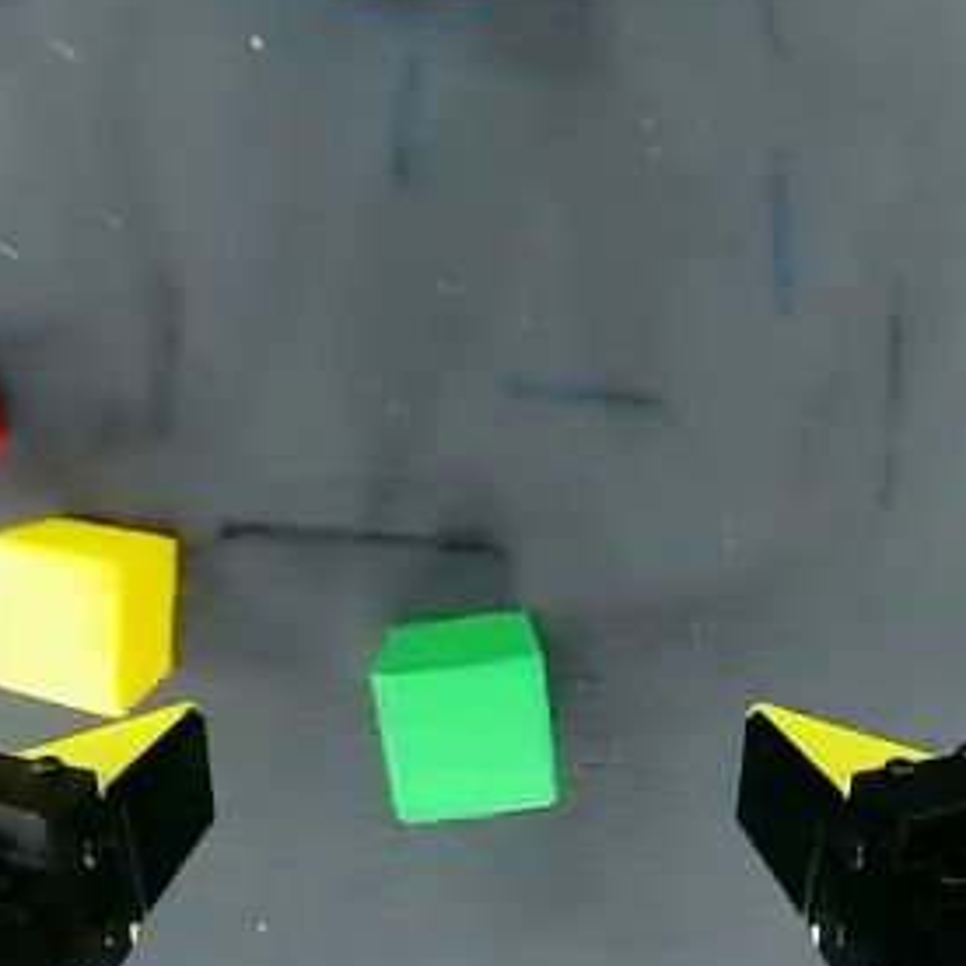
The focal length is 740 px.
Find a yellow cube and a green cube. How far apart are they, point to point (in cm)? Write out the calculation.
Yellow cube: pixel (78, 596), depth ~ 11.4 cm
Green cube: pixel (460, 691), depth ~ 11.8 cm
Offset across the image ~ 6.9 cm
Depth offset = 11.8 - 11.4 = 0.4 cm
Total distance = sqrt(offset across the image**2 + depth offset**2) = sqrt(6.9**2 + 0.4**2) = 6.9 cm
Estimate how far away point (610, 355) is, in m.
0.147
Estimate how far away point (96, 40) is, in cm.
13.7
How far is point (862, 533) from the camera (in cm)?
15.2
